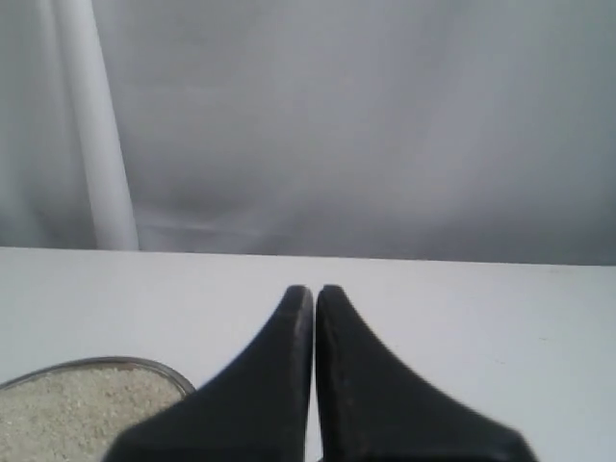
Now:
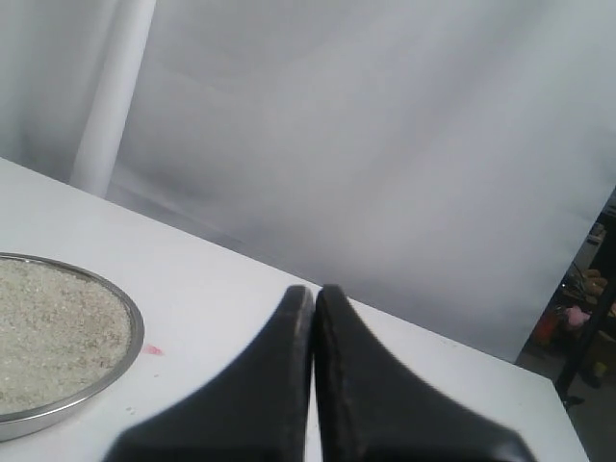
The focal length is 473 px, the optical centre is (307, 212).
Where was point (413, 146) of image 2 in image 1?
[436, 63]
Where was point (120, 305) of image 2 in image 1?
[172, 388]
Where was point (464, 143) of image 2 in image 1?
[495, 35]
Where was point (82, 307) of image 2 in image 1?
[133, 406]
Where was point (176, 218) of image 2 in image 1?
[214, 237]
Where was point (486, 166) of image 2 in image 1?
[532, 51]
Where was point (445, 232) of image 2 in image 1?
[508, 146]
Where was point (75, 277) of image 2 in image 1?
[116, 370]
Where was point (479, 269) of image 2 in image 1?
[564, 173]
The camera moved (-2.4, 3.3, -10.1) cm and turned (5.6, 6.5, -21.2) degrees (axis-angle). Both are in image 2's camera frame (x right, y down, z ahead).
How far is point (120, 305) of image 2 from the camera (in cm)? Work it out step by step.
In image 1: (172, 388)
Lens distortion: small
Without the rotation = (172, 388) rotated by (-5.6, -6.5, 21.2) degrees = (37, 374)
Shift in x = 37 − 120 = -83 px
Pixels from centre = 37 − 307 = -270 px
Depth = (focal length × move right − pixels from centre × move ahead) / shift = (473 × (-2.4) − (-270) × (-10.1)) / (-83) = (-1135.2 − 2727) / (-83) = -3862.2 / (-83) = 46.5 cm
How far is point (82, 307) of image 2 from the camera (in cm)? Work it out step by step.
In image 1: (133, 406)
Lens distortion: small
Without the rotation = (133, 406) rotated by (-5.6, -6.5, 21.2) degrees = (-13, 379)
Shift in x = -13 − 82 = -95 px
Pixels from centre = -13 − 307 = -320 px
Depth = (focal length × move right − pixels from centre × move ahead) / shift = (473 × (-2.4) − (-320) × (-10.1)) / (-95) = (-1135.2 − 3232) / (-95) = -4367.2 / (-95) = 46.0 cm
